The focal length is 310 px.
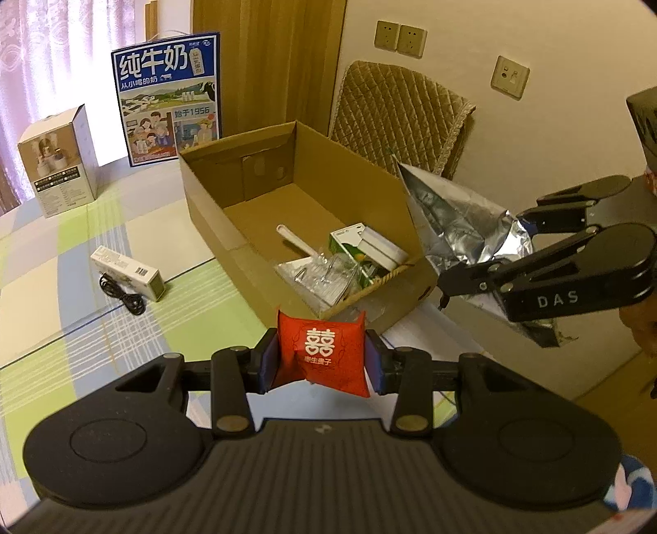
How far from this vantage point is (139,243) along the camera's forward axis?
41.9 centimetres

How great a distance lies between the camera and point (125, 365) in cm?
28.8

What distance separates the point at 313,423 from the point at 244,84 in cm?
84.9

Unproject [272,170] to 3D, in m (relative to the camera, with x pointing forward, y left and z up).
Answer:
(0.504, 0.088, 0.157)

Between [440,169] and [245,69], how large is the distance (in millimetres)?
568

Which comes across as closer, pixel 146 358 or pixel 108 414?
pixel 108 414

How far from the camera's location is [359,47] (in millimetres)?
770

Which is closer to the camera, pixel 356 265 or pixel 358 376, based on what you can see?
pixel 358 376

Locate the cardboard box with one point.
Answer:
(214, 230)

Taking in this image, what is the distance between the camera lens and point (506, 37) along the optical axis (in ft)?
1.537

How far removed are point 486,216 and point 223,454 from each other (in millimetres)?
192

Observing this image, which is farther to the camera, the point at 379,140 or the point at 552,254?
the point at 379,140

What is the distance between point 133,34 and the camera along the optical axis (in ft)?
2.853

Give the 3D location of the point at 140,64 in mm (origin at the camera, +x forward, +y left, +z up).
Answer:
(417, 349, 377)

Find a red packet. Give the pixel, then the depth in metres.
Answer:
[321,356], 0.140 metres

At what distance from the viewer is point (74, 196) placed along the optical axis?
1.445 ft

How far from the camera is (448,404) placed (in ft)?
0.981

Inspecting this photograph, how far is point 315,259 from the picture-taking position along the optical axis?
387 millimetres

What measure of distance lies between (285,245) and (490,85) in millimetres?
616
